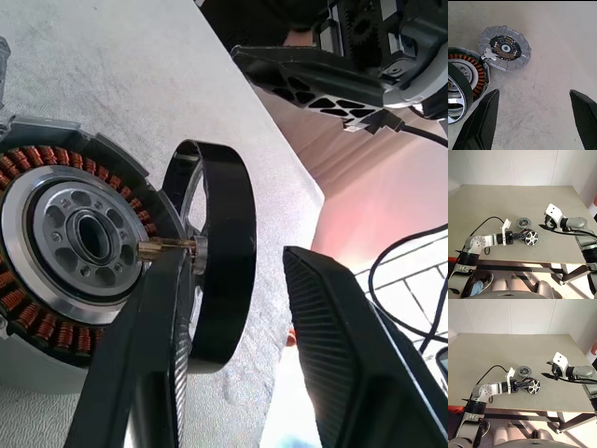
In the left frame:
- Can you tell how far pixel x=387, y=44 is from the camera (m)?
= 0.158
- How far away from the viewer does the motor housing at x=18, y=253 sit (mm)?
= 104
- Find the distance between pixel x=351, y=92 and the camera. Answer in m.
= 0.157
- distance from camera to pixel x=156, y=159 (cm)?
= 25.1
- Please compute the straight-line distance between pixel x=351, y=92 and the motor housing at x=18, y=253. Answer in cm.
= 14.2
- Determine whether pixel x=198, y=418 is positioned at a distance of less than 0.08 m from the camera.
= no
